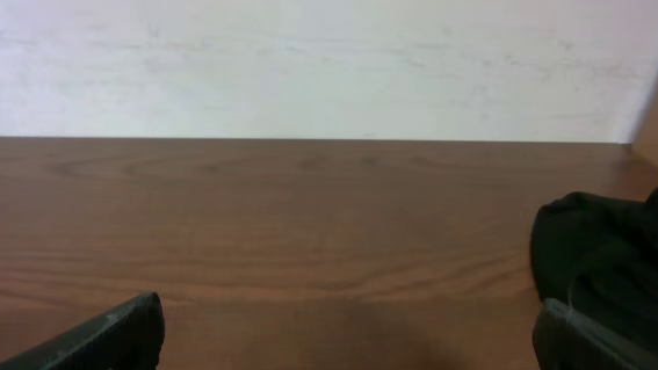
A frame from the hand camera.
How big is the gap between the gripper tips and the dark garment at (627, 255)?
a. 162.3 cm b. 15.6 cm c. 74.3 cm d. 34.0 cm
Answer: d
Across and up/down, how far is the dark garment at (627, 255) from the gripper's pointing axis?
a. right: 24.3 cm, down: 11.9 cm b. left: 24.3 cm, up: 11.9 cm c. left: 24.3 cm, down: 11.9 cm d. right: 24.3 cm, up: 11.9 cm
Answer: a
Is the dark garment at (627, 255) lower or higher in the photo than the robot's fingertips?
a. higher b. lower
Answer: a
